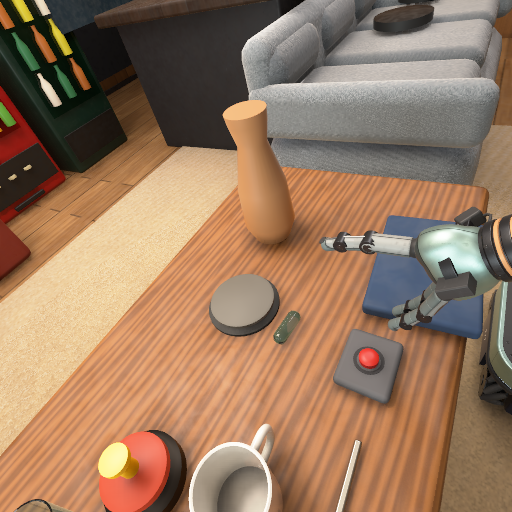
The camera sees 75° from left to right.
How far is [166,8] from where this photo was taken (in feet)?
6.715

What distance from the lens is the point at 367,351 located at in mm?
482

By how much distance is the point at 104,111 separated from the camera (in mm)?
3101

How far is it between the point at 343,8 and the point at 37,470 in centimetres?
259.9

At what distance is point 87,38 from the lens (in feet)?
14.327

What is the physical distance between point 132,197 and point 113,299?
3.314ft

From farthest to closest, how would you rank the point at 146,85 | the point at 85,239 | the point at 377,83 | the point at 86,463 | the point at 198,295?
1. the point at 146,85
2. the point at 85,239
3. the point at 377,83
4. the point at 198,295
5. the point at 86,463

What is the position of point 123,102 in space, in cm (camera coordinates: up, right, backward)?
(201.4, -173.8, -435.3)

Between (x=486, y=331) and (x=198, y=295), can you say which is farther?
(x=486, y=331)

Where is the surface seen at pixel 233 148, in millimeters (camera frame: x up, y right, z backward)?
(875, -183, -2702)

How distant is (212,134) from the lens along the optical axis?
2.705m

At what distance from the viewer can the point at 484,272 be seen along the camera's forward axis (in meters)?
0.307

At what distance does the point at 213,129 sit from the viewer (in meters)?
2.662

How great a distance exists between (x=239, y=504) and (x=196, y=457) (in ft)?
0.281

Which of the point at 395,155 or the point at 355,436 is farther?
the point at 395,155

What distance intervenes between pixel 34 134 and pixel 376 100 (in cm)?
269.2

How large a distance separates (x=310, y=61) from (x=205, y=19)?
76.1 cm

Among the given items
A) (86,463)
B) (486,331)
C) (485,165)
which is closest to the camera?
(86,463)

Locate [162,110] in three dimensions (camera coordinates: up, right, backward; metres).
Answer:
(1.222, -0.785, -2.786)

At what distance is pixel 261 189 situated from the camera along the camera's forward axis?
2.036ft

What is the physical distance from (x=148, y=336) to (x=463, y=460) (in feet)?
3.362

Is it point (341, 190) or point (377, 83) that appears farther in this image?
point (377, 83)

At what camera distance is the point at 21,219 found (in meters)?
2.704
